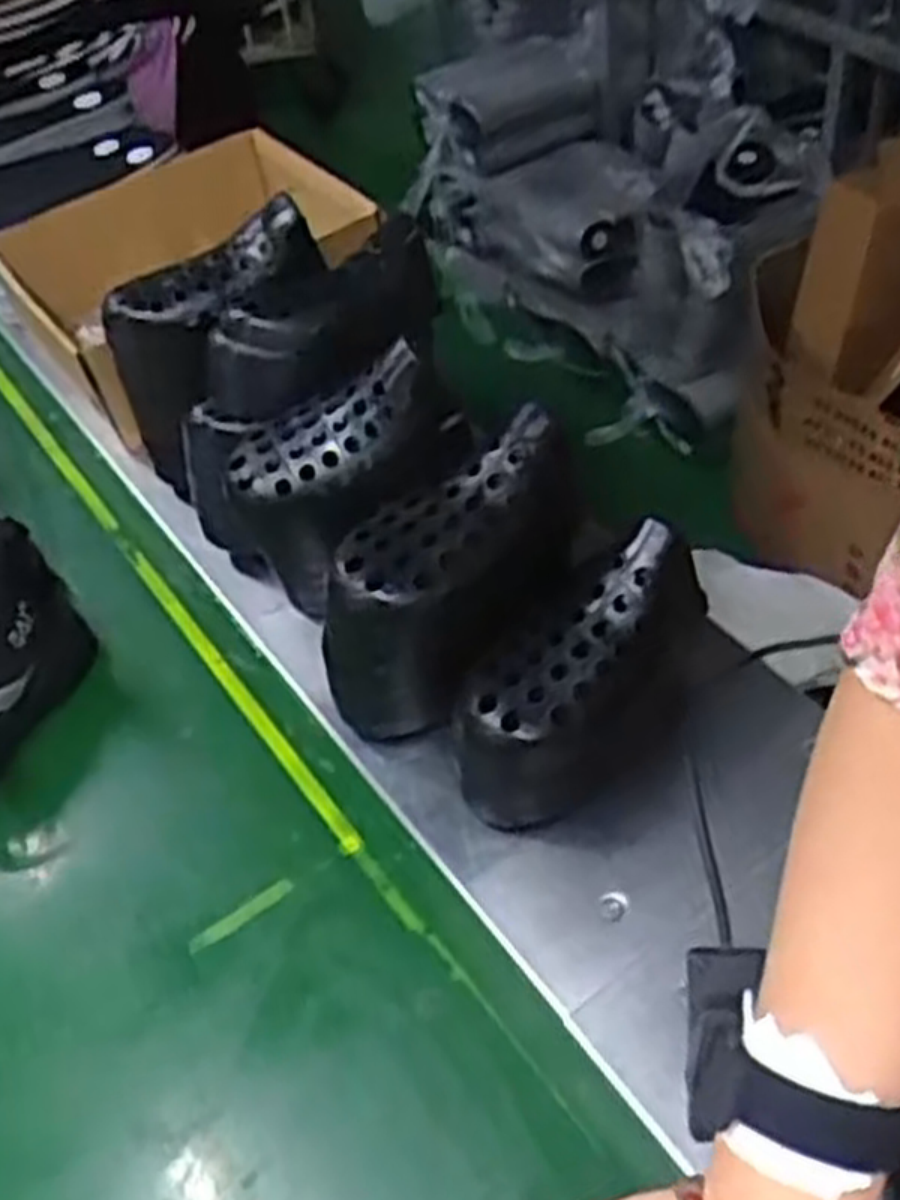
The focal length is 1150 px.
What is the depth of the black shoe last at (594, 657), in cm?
62.7
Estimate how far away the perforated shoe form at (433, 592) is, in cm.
64.5
